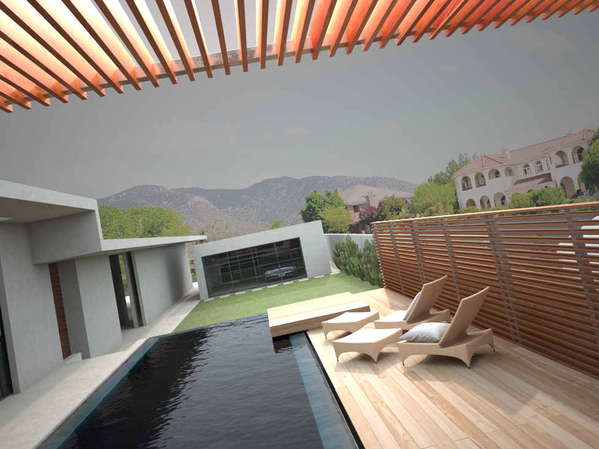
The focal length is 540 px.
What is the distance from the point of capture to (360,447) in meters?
7.96

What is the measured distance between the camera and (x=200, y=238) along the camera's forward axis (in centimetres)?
3329

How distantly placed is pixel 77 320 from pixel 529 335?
11.8 metres

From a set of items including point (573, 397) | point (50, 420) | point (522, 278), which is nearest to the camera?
point (573, 397)

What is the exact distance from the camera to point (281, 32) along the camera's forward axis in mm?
2803

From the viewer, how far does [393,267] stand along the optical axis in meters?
13.1

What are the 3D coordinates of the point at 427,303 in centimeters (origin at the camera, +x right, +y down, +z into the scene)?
(201, 122, 863)

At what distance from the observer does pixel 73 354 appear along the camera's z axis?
1380cm

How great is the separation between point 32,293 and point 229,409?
6772 millimetres

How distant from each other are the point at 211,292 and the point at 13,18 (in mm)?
26386

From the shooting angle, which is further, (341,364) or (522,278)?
(341,364)

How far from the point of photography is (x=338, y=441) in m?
5.32

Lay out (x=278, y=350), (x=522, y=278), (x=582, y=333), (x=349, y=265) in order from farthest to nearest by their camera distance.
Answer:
1. (x=349, y=265)
2. (x=278, y=350)
3. (x=522, y=278)
4. (x=582, y=333)

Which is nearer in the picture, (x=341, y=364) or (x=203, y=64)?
(x=203, y=64)

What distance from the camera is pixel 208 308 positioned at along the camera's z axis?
23.3 metres

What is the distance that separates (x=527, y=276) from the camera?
6.46m

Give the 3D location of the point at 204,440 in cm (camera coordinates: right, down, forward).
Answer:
(-103, 232, 604)

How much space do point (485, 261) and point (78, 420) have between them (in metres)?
6.13

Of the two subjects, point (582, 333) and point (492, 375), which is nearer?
point (582, 333)

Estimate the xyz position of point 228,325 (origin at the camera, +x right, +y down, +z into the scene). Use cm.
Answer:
(-173, 246, 1344)

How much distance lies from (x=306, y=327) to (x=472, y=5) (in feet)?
27.7

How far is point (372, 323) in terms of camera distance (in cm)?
1026

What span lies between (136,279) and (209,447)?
54.8 feet
